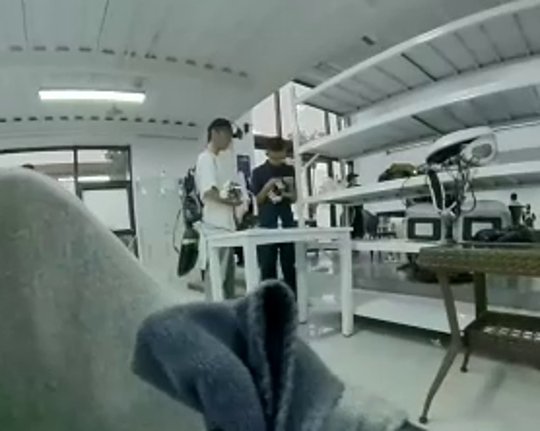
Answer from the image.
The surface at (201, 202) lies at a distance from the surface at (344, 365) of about 5.1 feet.
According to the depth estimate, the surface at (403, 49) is 5.6 feet from the camera.
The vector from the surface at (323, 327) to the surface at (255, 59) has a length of 10.3 feet.
